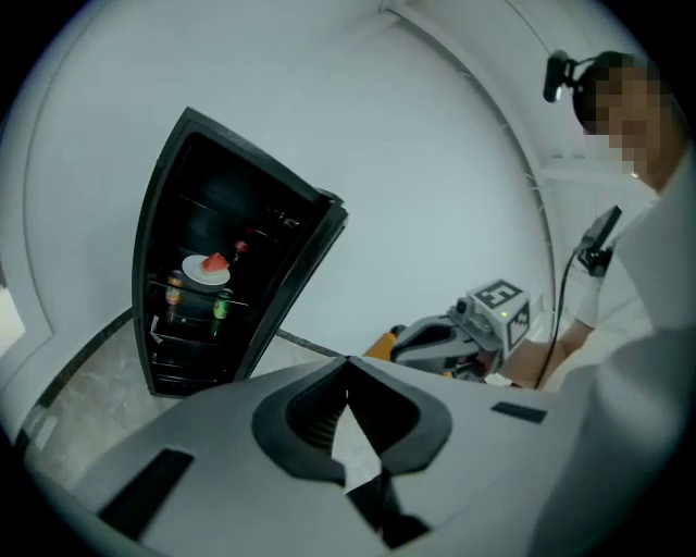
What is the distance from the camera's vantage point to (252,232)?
1.759 ft

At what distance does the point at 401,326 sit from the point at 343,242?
2.785 ft

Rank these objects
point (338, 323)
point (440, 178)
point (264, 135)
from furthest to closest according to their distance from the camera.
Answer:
point (338, 323) → point (440, 178) → point (264, 135)

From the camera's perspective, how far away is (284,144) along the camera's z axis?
0.72 meters

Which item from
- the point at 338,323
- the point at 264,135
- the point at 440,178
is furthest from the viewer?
the point at 338,323

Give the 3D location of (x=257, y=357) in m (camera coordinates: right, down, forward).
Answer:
(-0.304, 0.270, 0.483)

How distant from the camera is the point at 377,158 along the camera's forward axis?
808 mm

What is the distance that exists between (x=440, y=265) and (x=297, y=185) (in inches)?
45.33

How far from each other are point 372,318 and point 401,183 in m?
0.97

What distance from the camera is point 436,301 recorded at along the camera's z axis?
1.26 meters

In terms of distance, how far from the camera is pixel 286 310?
43.8 centimetres

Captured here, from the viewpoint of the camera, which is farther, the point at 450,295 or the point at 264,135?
the point at 450,295

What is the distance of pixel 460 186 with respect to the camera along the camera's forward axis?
906 mm

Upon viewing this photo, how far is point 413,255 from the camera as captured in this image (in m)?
1.08

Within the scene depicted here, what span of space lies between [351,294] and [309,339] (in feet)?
1.79

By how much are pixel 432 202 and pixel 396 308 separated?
80.2cm

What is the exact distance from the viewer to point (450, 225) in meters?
1.01

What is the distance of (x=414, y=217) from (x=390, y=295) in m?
0.57

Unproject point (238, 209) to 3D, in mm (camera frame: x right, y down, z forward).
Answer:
(-372, -234, 480)

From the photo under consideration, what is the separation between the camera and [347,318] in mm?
1231

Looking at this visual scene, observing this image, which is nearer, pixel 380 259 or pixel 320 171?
pixel 320 171

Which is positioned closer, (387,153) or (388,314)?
(387,153)

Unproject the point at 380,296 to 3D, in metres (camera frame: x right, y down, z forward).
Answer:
(0.239, 0.138, 1.178)
